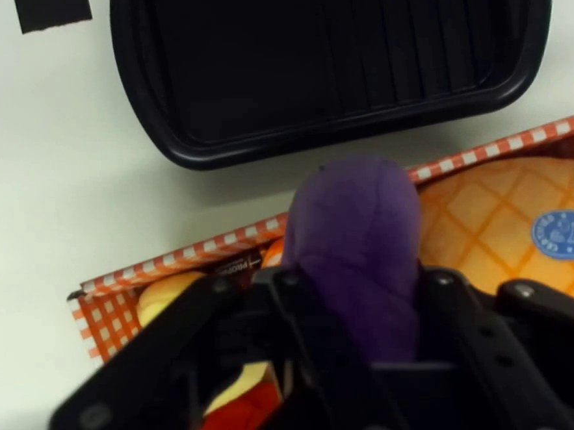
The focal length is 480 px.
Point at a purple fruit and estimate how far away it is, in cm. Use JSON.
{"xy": [356, 234], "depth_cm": 13.6}
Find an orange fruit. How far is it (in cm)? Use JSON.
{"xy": [519, 228], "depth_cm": 19.2}
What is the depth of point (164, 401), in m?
0.089
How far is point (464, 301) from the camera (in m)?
0.114
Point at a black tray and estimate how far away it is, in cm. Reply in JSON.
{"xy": [291, 40], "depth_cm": 30.9}
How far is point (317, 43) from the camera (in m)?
0.308
